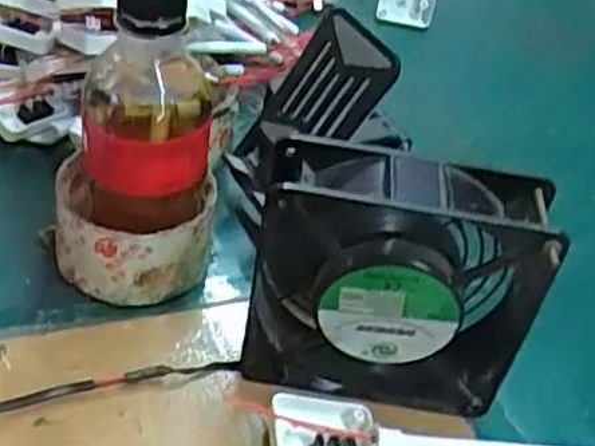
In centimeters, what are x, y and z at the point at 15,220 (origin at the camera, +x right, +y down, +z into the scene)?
(-15.9, -0.1, 44.1)

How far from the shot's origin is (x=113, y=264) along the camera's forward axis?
0.39m

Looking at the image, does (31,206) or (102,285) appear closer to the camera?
(102,285)

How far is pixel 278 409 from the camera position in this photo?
35.3 centimetres

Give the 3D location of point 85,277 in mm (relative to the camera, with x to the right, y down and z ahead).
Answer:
(-109, 28, 403)

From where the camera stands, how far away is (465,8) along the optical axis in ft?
2.38

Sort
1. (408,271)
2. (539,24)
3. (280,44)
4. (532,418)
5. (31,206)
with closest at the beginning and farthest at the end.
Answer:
(408,271) → (532,418) → (31,206) → (280,44) → (539,24)

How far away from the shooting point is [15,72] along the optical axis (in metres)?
0.49

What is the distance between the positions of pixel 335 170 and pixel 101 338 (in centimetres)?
14.6

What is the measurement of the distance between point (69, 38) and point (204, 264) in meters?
0.17

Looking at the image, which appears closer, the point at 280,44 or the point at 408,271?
the point at 408,271

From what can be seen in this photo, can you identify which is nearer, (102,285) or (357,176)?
(357,176)

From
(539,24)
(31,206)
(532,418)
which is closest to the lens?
(532,418)

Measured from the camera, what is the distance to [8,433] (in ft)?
1.12

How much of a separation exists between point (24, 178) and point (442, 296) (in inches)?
10.41

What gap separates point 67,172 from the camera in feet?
1.34

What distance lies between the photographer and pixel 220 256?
44.9cm

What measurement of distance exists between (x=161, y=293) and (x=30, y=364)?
0.07 meters

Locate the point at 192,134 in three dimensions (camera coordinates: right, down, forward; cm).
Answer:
(-4.8, -4.0, 35.9)

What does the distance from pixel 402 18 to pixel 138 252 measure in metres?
0.40

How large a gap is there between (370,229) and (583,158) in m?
0.27

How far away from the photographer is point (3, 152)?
481mm

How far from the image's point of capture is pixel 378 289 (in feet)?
1.10
